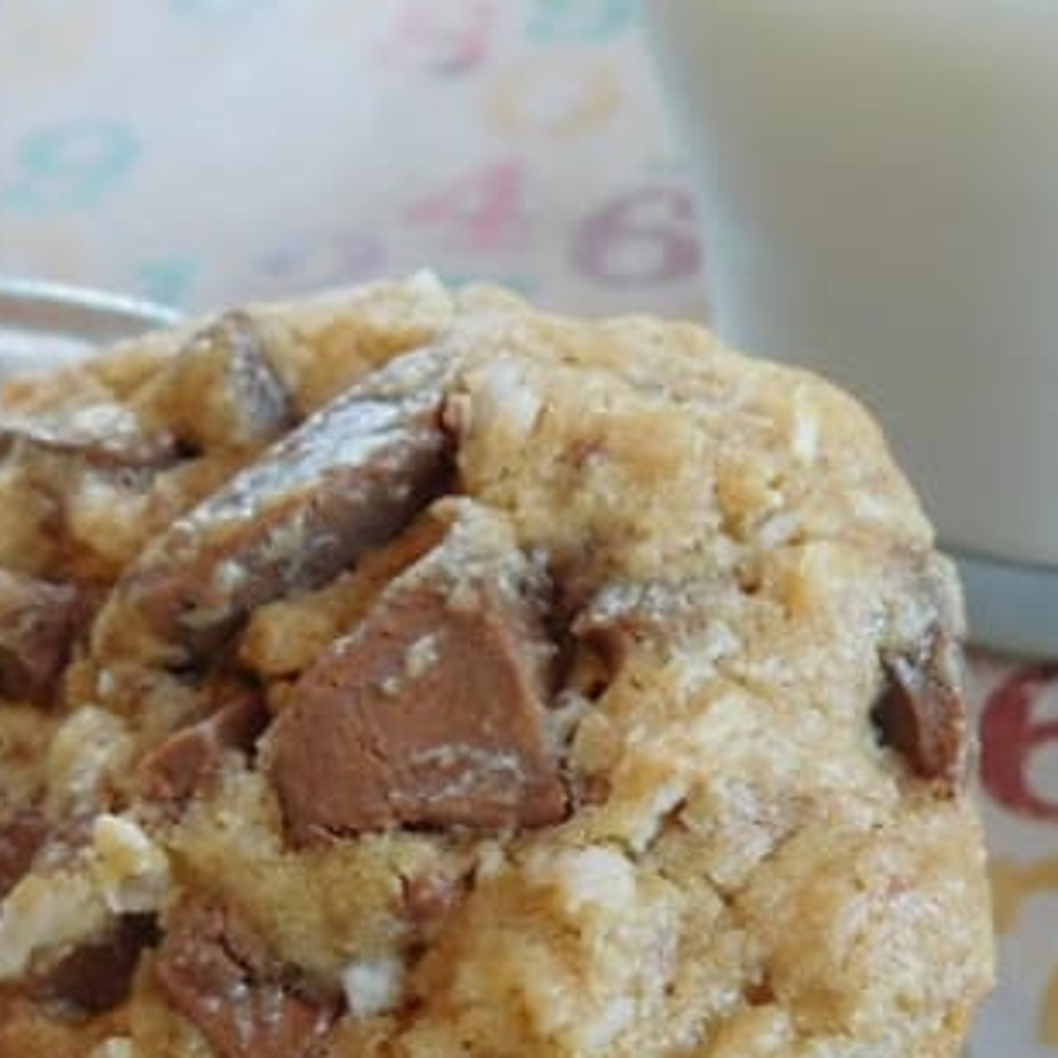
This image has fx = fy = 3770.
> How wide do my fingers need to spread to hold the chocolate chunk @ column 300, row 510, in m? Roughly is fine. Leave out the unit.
0.01
